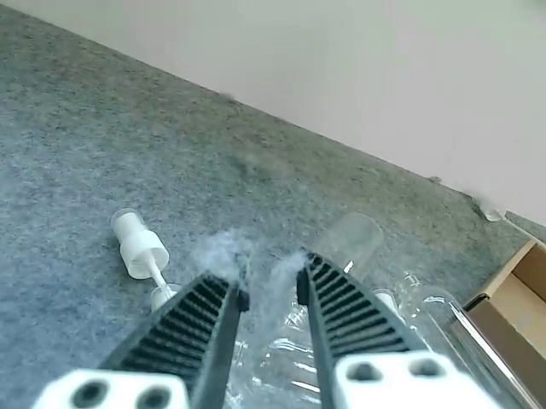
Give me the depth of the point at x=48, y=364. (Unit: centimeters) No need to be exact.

Looks like 17 centimeters.

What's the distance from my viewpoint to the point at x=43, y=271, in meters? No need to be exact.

It's roughly 0.21 meters from the lens.

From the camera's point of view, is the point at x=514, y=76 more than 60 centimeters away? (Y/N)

N.

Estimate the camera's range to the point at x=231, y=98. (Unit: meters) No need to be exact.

The point at x=231, y=98 sits about 0.43 meters away.

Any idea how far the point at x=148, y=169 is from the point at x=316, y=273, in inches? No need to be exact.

The distance is about 8 inches.

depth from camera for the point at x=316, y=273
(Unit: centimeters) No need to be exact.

12 centimeters or so.

